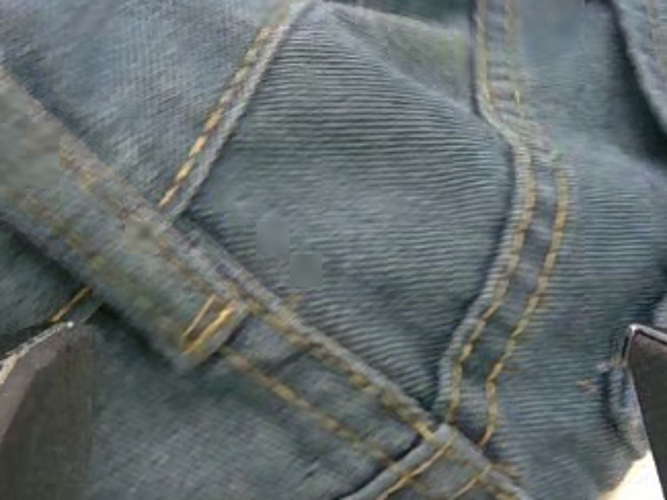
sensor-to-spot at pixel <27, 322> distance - 10.9 centimetres
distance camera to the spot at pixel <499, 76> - 17.0 centimetres
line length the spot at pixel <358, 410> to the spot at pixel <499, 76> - 8.4 centimetres
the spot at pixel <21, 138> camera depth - 11.3 centimetres
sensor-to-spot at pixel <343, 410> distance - 11.9 centimetres
